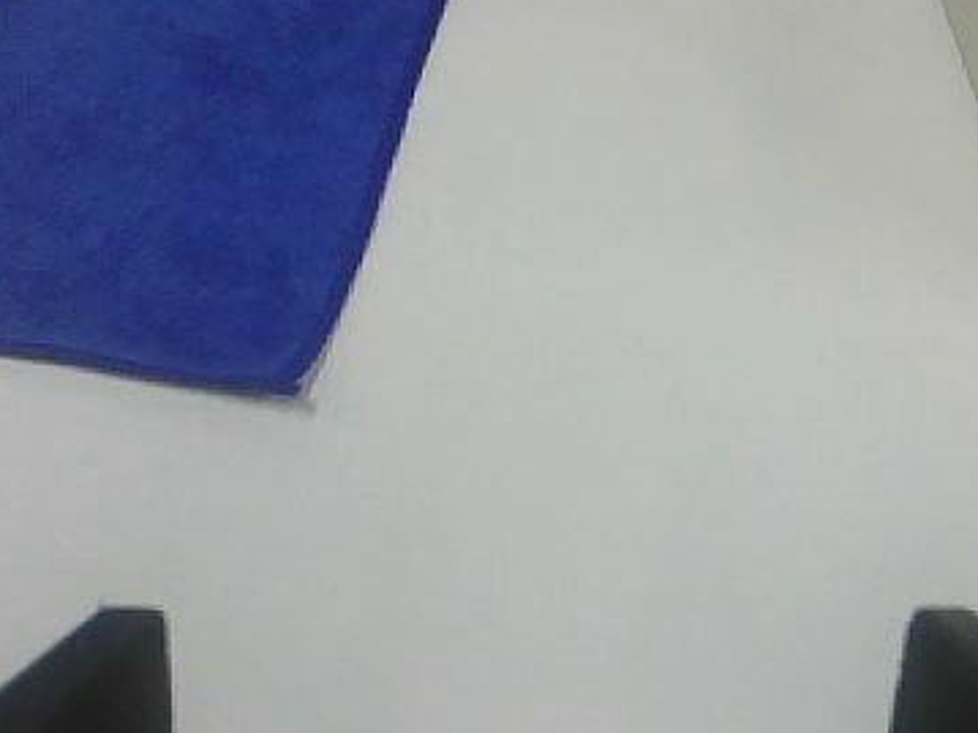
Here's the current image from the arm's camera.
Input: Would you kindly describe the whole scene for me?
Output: A blue cloth lies on a plain, pale surface, partly cut off at the upper left of the view. Two dark gripper fingers show at the bottom left and bottom right corners. The rest of the surface in view is empty.
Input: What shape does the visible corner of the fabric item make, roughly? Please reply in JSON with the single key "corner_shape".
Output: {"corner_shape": "slightly rounded right angle"}
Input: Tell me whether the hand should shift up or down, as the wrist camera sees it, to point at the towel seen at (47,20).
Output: Camera frame says up.
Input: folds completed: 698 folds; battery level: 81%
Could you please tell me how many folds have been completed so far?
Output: So far, 698 folds have been completed.
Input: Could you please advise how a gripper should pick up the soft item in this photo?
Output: Gently pinch it near a corner.
